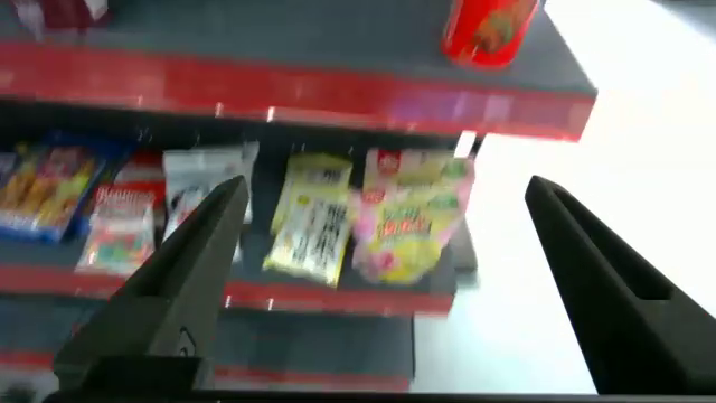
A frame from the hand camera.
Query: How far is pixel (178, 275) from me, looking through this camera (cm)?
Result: The depth of pixel (178, 275) is 8 cm.
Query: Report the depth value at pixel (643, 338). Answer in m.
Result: Pixel (643, 338) sits 0.07 m from the camera.
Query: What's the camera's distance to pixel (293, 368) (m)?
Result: The camera is separated from pixel (293, 368) by 0.93 m.
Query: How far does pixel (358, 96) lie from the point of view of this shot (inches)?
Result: From the viewpoint of this photo, pixel (358, 96) is 12 in away.
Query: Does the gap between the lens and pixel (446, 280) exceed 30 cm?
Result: yes
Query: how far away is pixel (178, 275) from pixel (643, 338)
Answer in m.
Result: Pixel (178, 275) lies at a distance from pixel (643, 338) of about 0.10 m.
